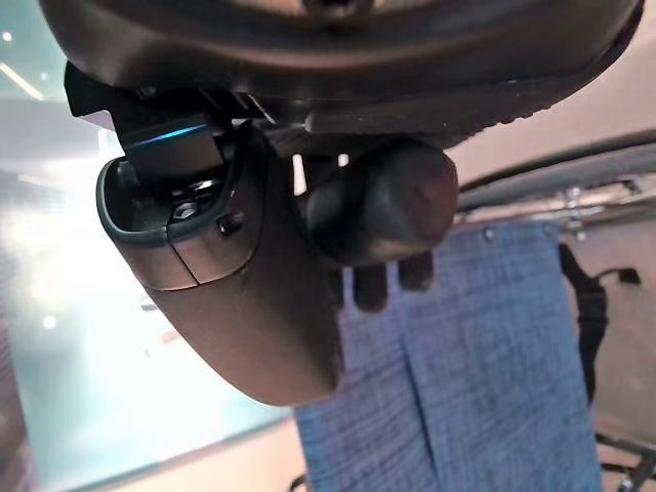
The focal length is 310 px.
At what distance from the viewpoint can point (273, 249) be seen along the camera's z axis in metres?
0.07

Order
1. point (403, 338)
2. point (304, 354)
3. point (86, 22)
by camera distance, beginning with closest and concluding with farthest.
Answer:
point (86, 22) < point (304, 354) < point (403, 338)

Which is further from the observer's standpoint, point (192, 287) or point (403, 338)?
point (403, 338)

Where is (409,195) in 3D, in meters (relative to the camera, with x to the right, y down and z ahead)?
(0.019, -0.015, 0.073)

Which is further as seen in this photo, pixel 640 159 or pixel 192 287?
pixel 640 159

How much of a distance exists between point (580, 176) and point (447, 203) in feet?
1.10

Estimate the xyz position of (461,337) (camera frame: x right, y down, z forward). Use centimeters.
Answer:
(13.8, 8.3, 31.8)

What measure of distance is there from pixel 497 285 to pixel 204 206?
1.231 ft

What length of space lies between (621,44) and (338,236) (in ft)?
0.20

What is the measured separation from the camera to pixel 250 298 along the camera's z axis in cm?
6.6

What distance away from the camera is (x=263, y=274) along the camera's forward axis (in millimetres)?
64

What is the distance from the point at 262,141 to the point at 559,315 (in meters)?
0.47

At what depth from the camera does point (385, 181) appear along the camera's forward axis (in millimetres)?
73

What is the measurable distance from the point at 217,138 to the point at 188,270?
25 mm

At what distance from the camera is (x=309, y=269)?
76 mm

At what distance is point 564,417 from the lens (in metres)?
0.36

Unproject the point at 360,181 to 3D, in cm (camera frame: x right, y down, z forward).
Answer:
(0.8, -1.9, 7.8)

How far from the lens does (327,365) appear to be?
0.09 meters

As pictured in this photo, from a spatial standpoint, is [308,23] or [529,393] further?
[529,393]

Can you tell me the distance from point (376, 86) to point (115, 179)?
0.05m

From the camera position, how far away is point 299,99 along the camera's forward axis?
4.7cm

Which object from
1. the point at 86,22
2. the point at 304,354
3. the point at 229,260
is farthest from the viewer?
the point at 304,354

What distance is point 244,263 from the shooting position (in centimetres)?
6.0
